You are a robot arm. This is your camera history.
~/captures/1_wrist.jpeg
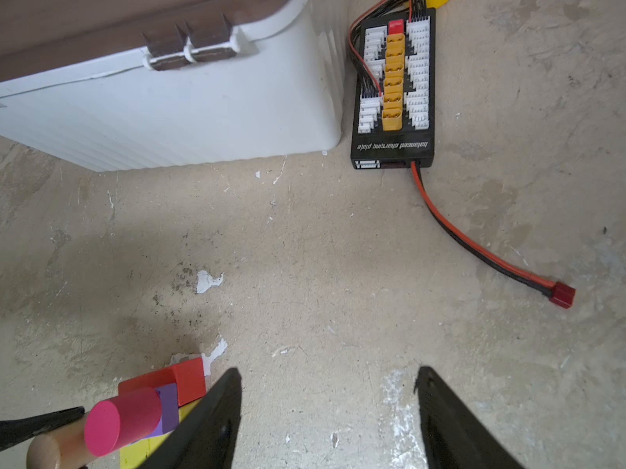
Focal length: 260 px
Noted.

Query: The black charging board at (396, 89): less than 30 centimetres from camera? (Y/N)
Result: Y
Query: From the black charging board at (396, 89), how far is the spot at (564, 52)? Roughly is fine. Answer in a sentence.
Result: The Euclidean distance from the black charging board at (396, 89) to the spot at (564, 52) measures 14 centimetres.
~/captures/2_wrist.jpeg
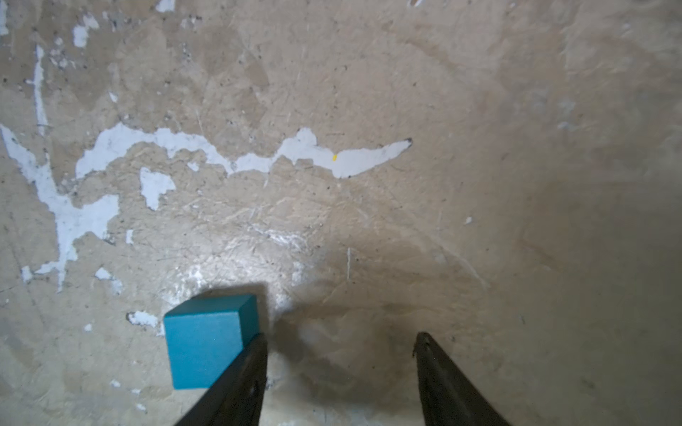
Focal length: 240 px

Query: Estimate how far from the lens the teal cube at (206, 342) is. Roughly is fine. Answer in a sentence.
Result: The camera is separated from the teal cube at (206, 342) by 9 centimetres.
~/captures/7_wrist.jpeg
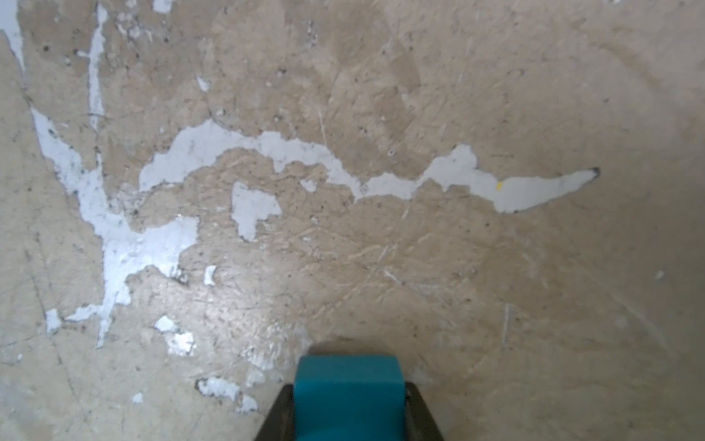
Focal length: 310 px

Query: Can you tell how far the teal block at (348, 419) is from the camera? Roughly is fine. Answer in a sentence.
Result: Measured from the camera, the teal block at (348, 419) is 8 centimetres away.
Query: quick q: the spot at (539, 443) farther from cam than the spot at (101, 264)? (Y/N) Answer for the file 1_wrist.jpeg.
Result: N
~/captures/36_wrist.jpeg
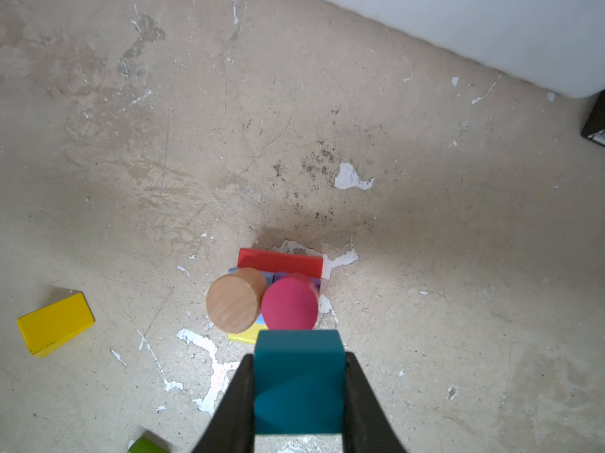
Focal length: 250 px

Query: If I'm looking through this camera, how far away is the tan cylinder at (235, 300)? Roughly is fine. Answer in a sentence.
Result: The camera is separated from the tan cylinder at (235, 300) by 13 centimetres.
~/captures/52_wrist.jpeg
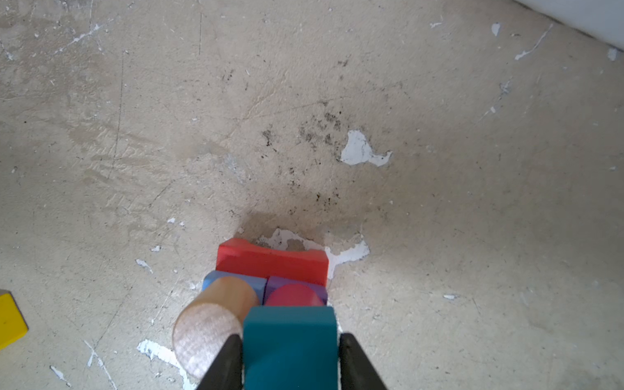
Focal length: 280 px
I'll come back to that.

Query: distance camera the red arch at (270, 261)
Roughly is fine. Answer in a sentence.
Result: The red arch at (270, 261) is at a depth of 15 centimetres.
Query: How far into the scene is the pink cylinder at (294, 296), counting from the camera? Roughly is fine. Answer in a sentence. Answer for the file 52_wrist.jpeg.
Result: From the lens, the pink cylinder at (294, 296) is about 12 centimetres away.
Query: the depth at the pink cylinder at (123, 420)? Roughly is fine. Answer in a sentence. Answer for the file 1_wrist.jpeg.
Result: The image puts the pink cylinder at (123, 420) at a depth of 17 centimetres.
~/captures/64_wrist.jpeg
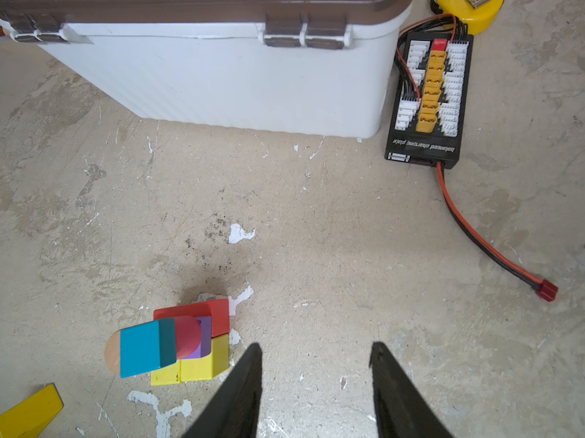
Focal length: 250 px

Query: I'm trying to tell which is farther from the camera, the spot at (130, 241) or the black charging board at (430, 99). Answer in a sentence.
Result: Between the spot at (130, 241) and the black charging board at (430, 99), the more distant from the lens is the spot at (130, 241).
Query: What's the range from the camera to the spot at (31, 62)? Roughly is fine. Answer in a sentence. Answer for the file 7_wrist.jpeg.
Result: The spot at (31, 62) lies at roughly 9 centimetres from the camera.
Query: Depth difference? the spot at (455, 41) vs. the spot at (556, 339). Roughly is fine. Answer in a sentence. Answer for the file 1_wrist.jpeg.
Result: The depth offset of the spot at (455, 41) relative to the spot at (556, 339) is 7 centimetres.
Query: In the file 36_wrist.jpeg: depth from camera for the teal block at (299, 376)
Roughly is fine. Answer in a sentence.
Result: The depth of the teal block at (299, 376) is 8 centimetres.
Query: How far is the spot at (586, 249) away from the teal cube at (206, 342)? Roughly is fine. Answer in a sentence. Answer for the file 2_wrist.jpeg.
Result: The straight-line distance between the spot at (586, 249) and the teal cube at (206, 342) is 15 centimetres.
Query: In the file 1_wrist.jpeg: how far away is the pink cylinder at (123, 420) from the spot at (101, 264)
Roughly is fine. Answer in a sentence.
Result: The pink cylinder at (123, 420) lies at a distance from the spot at (101, 264) of about 20 centimetres.
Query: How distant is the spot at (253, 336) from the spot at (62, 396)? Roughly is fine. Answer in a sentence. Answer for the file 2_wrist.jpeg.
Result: The segment joining the spot at (62, 396) and the spot at (253, 336) has a length of 11 centimetres.
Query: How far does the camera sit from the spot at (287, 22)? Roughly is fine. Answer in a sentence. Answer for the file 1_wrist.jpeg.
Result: Relative to the camera, the spot at (287, 22) sits at a depth of 12 centimetres.
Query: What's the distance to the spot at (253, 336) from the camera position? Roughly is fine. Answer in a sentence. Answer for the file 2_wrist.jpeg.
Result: The spot at (253, 336) is at a depth of 9 centimetres.
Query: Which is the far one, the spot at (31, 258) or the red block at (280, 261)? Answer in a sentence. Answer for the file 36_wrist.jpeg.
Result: Between the spot at (31, 258) and the red block at (280, 261), the more distant from the lens is the spot at (31, 258).
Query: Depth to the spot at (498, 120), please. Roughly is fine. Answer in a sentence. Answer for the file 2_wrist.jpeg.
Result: The spot at (498, 120) is at a depth of 9 centimetres.
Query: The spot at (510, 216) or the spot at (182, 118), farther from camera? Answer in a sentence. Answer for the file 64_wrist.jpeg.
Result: Depth comparison of the spot at (510, 216) and the spot at (182, 118): the farther is the spot at (182, 118).
